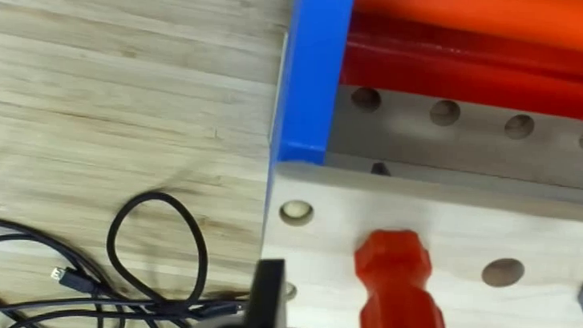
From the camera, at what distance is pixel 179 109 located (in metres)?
0.307

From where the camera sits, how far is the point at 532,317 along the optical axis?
21.4 cm

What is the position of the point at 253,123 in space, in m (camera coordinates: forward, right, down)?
(0.310, -0.020, -0.020)

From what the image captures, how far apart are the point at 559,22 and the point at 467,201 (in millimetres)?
71

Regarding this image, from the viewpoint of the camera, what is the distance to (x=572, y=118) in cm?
29.0

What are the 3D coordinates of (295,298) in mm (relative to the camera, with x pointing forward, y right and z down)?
(211, 1, 49)

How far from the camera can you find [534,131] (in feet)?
0.969

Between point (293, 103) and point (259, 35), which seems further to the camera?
point (259, 35)

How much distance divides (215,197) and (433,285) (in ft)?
0.543

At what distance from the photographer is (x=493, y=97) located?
11.20 inches

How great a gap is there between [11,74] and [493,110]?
23.6 centimetres

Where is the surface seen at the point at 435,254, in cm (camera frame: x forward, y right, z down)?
(19.7, 4.9, 3.1)

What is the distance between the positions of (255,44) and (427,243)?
0.449ft

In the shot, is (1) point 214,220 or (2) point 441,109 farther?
(1) point 214,220

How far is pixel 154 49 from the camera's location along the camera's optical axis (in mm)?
288

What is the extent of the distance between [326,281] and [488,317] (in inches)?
2.55

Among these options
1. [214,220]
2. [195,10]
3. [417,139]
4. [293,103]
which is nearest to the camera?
[293,103]

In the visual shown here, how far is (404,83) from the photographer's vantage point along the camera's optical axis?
0.282m

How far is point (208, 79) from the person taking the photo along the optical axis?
0.971 ft

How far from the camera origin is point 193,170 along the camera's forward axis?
329 mm

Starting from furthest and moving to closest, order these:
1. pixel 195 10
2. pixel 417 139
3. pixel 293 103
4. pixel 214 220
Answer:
1. pixel 214 220
2. pixel 417 139
3. pixel 195 10
4. pixel 293 103

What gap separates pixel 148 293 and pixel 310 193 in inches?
7.01

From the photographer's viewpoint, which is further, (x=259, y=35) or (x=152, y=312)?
(x=152, y=312)
